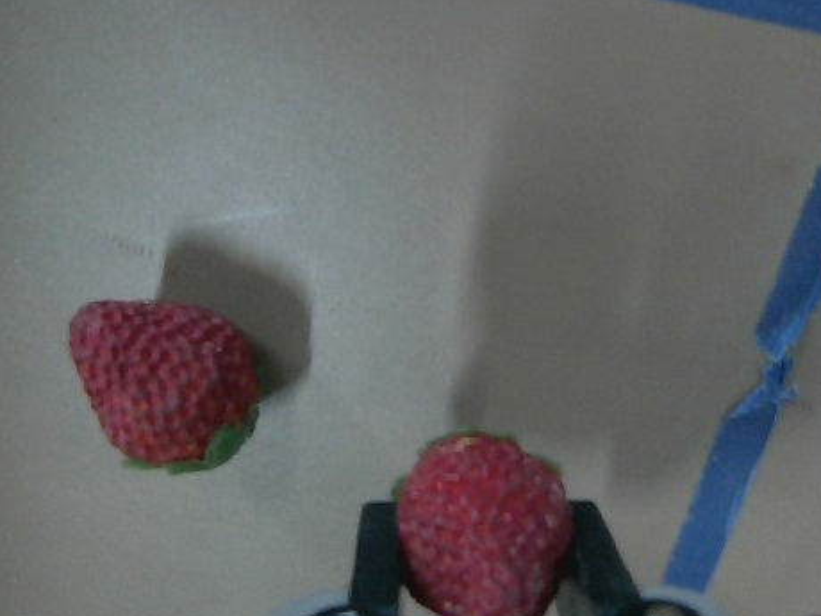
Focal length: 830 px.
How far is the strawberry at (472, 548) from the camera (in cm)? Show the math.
Real size ≈ 3.1 cm
Opposite edges: (433, 611), (532, 455)
Apparent size = √((532 − 433)² + (611 − 455)²) = 185 px
Depth = focal length × real size ÷ apparent size = 830 × 3.1 ÷ 185 = 13.9 cm
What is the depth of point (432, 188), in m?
0.156
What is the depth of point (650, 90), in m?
0.144
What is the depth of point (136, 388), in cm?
14.9
